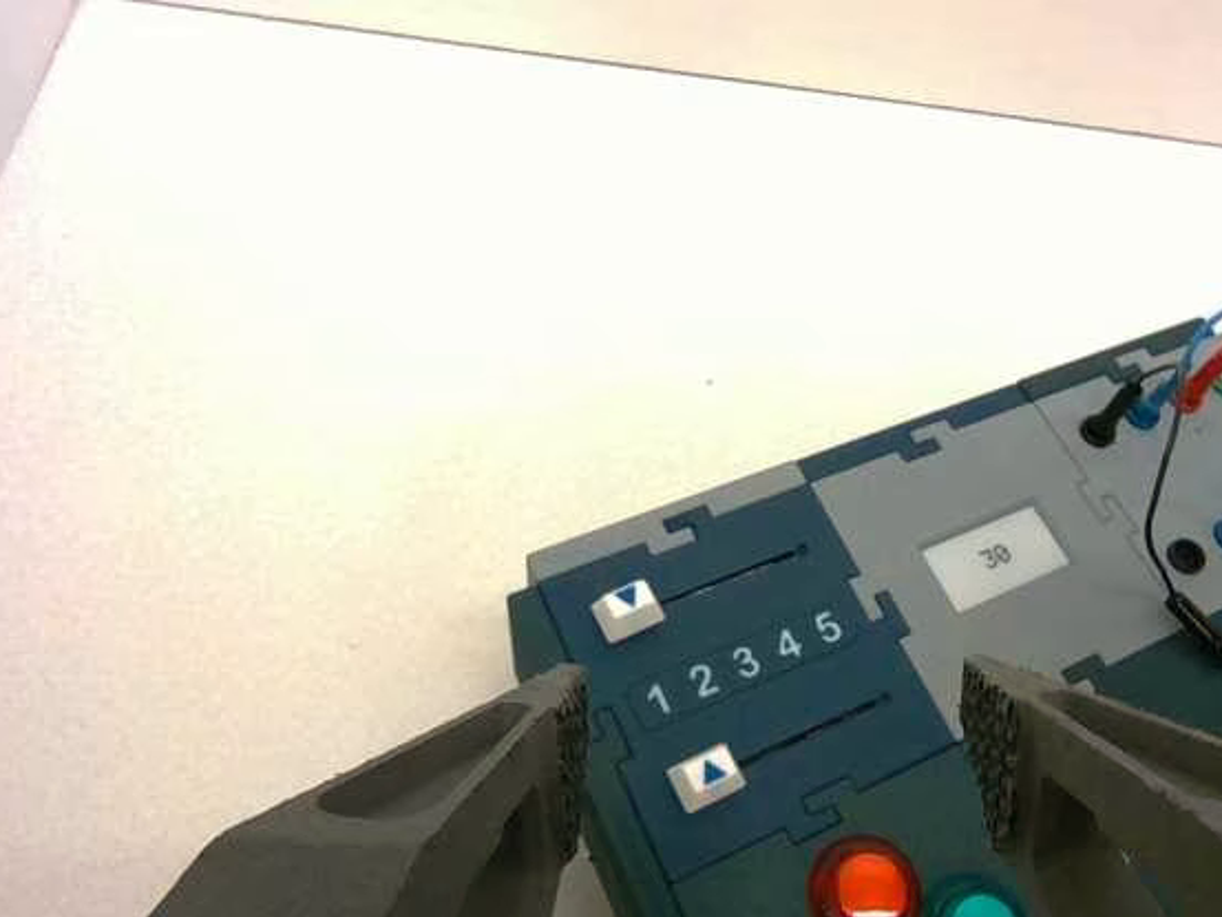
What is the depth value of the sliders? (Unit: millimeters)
Estimated at 266 mm.
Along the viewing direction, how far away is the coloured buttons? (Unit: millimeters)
Maybe 261 mm.
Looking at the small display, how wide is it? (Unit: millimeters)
That'd be about 25 mm.
